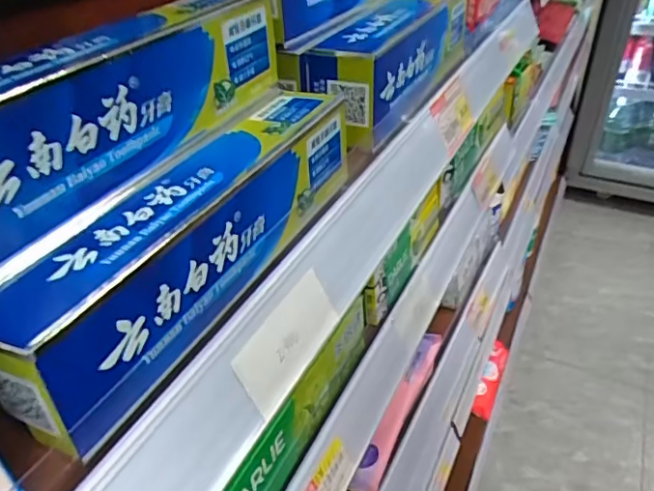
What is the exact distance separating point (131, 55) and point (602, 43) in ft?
8.90

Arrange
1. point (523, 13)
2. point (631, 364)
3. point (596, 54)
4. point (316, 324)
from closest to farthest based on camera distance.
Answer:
point (316, 324)
point (523, 13)
point (631, 364)
point (596, 54)

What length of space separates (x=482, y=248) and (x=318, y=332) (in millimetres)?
556

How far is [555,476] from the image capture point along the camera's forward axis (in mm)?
1612

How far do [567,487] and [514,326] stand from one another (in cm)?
58.3

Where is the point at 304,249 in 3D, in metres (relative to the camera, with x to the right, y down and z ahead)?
(-0.010, 0.002, 0.243)

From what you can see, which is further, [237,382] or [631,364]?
[631,364]

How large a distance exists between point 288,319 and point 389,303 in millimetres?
209

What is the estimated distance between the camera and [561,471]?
1624 millimetres

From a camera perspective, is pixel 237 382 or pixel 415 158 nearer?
pixel 237 382

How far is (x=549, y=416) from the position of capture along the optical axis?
5.890ft

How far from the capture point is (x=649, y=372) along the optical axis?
2.01 m

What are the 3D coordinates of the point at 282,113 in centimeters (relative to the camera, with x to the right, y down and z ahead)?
(-2.0, -6.0, 25.2)

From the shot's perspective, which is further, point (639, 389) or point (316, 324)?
point (639, 389)

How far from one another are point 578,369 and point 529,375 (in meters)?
0.21

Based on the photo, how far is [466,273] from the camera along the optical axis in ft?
2.28

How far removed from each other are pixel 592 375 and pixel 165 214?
6.896 feet

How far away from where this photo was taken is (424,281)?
474 mm

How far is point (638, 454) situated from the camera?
168.5 centimetres

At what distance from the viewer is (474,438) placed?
5.013 feet

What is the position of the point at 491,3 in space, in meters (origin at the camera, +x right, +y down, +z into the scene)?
(0.143, -0.211, 0.489)

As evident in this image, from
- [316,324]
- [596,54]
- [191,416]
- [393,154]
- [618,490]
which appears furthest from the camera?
[596,54]

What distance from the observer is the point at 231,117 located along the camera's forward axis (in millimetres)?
239
